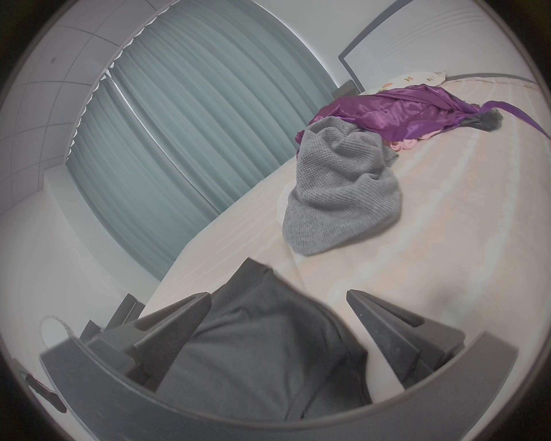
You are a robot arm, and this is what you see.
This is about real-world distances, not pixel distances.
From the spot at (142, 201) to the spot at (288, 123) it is 70.8 inches.
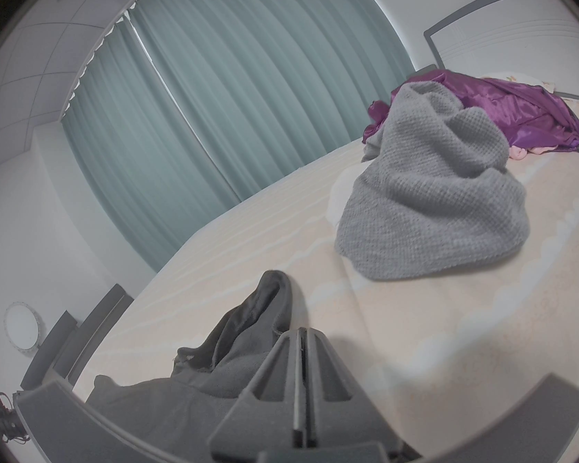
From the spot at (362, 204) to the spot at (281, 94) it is 52.4 inches.
